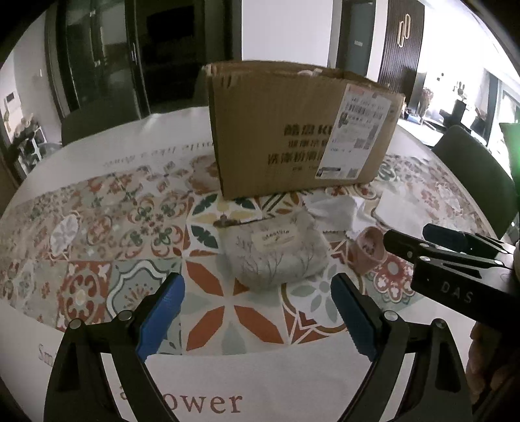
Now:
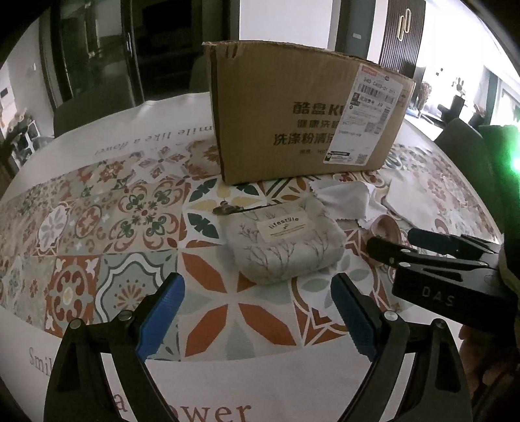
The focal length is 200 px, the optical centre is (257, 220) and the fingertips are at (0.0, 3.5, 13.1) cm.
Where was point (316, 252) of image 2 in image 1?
[302, 262]
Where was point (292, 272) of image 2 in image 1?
[280, 279]
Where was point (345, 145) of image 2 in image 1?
[336, 161]
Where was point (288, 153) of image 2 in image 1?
[281, 171]
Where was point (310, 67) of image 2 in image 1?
[299, 92]
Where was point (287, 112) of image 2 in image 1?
[279, 134]
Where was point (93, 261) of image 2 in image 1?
[105, 266]
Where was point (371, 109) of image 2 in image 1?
[360, 127]
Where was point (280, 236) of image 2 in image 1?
[271, 246]
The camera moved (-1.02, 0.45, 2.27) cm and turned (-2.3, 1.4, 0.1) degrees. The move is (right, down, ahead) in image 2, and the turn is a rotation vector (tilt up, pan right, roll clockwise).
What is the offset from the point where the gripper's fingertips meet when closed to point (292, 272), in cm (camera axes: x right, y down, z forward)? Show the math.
Match in image 1: (280, 279)
Lens distortion: small
With the camera's turn undone = (280, 279) rotated by (2.3, -1.4, -0.1) degrees = (275, 270)
Parallax in x = 275 - 292 = -17 px
Pixels from centre = 275 - 257 = 18 px
Depth = (focal length * move right - pixels from centre * move ahead) / parallax = (200 * (-1.02) - 18 * 2.27) / (-17) = (-204 - 40.86) / (-17) = -244.86 / (-17) = 14.4 cm
Right of the camera: about 2.6 cm
Down from the camera: about 3.9 cm
From the fingertips = (right, down, depth) - fingertips = (2.6, 3.9, 14.4) - (0.0, 3.5, 13.1) = (2.6, 0.4, 1.3) cm
If I closed now, would that point be between the fingertips? maybe
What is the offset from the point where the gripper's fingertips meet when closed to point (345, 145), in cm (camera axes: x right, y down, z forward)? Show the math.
Match in image 1: (336, 161)
Lens distortion: too large to triangulate
Depth: about 20.7 cm
Right of the camera: about 10.3 cm
Down from the camera: about -8.8 cm
From the fingertips = (right, down, depth) - fingertips = (10.3, -8.8, 20.7) - (0.0, 3.5, 13.1) = (10.3, -12.3, 7.6) cm
If I closed now, would that point be between the fingertips? no
